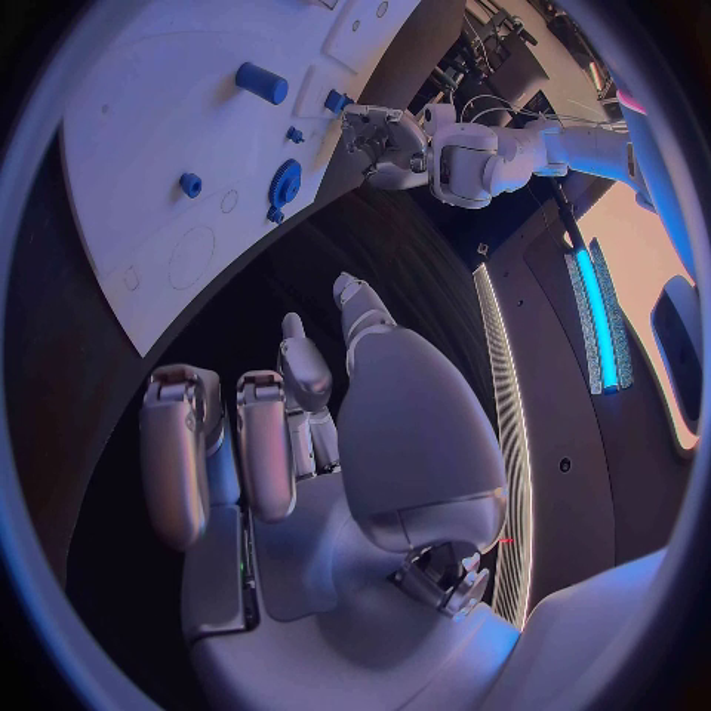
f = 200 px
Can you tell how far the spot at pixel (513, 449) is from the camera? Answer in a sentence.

The spot at pixel (513, 449) has a depth from the camera of 1157 mm.

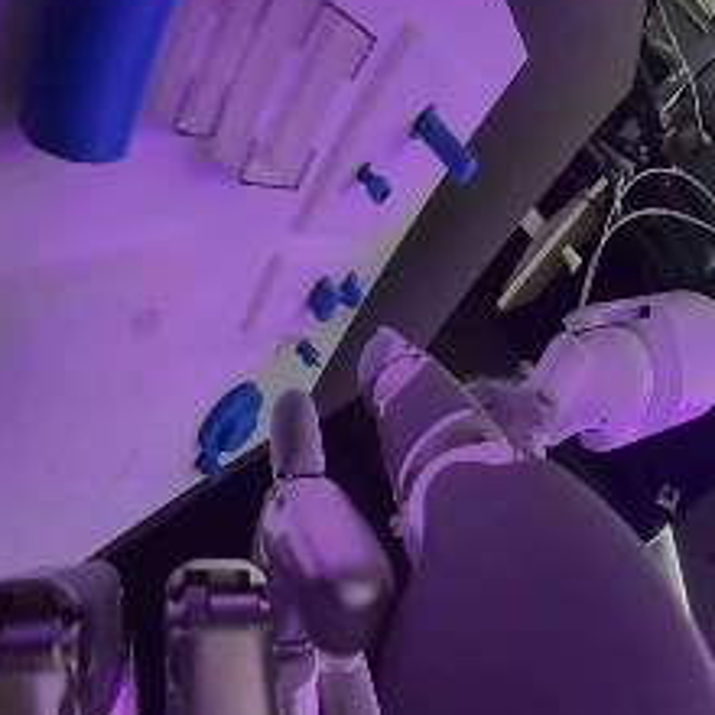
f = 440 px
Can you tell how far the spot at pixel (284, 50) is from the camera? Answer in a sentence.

The spot at pixel (284, 50) has a depth from the camera of 151 mm.

